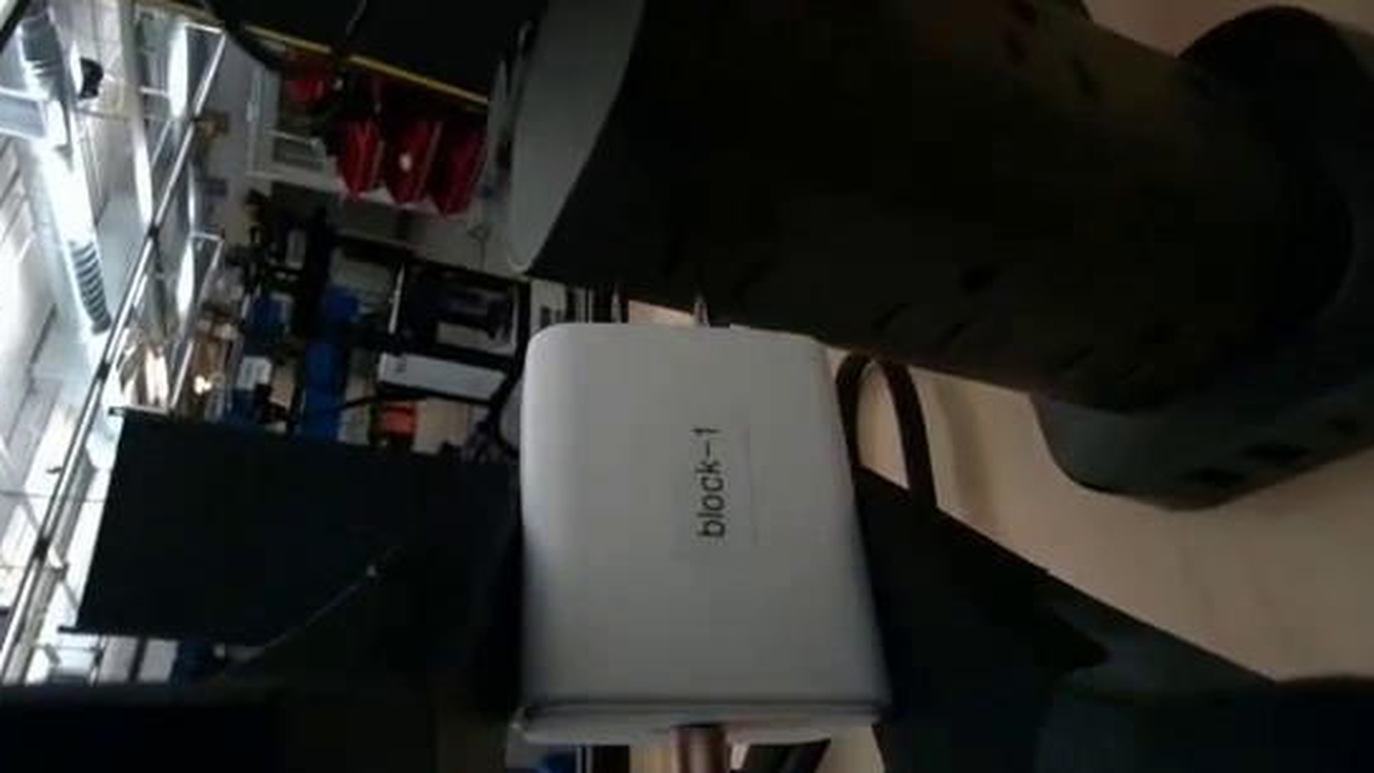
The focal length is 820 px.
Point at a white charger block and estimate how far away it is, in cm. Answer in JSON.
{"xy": [698, 610], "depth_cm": 8.2}
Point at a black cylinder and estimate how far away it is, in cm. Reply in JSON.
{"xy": [844, 147], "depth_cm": 12.0}
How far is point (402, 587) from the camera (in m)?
0.07
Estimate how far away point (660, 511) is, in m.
0.09
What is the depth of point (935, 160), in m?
0.12
